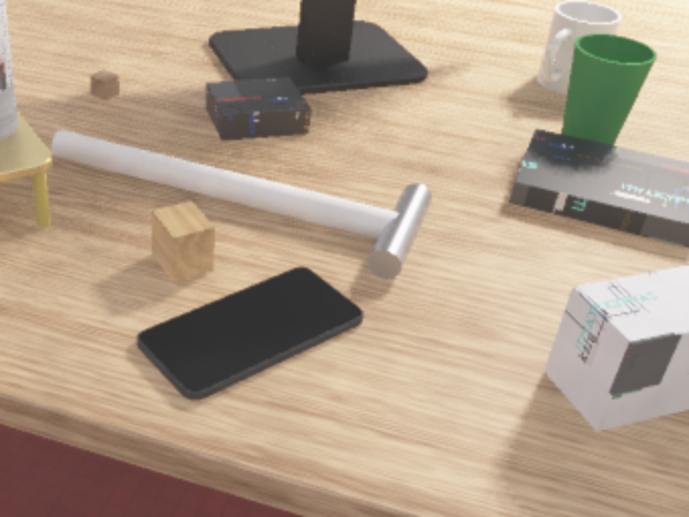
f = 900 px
### What's the extra depth of the point at x=59, y=159 beyond the box near x=665, y=341? Round it. Write numbers in words.
twenty-three centimetres

### Is it the point at x=215, y=47 or the point at x=199, y=236 that's closer to the camera?
the point at x=199, y=236

### 200 centimetres: is the block near x=183, y=240 farther than that from the camera? Yes or no?
no

### What distance separates the point at x=621, y=207 from the camera? Round it. Write numbers in words.
eighty centimetres

### Can you tell how much farther the camera is from the point at x=572, y=130 than from the point at x=234, y=305? Round it. Write numbers in words.
twenty-eight centimetres

### Not the pixel distance, the real one: how far is the box near x=665, y=341 from the block near x=183, y=240? Round it. Write numbers in words.
thirty-three centimetres

### Is the point at x=513, y=329 in excess of 100 centimetres from the lens? Yes or no?
no

